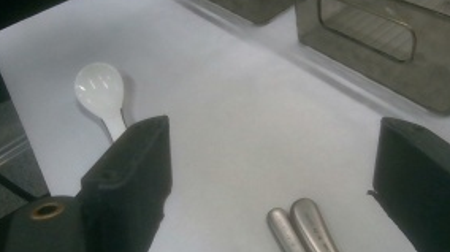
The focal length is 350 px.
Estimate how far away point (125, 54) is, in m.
0.36
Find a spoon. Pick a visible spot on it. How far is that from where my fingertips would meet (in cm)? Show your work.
Where the fingertips would meet: pixel (269, 136), depth: about 11.2 cm
Spoon: pixel (100, 87), depth: about 31.1 cm
Ahead = object depth - fingertip depth = 31.1 - 11.2 = 19.9 cm
Right of the fingertips: about -13.7 cm
Down from the fingertips: about -3.2 cm
Distance = sqrt(ahead^2 + right^2 + down^2) = sqrt(19.9^2 + (-13.7)^2 + (-3.2)^2) = 24.4 cm
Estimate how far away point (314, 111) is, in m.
0.27
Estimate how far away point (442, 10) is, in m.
0.32
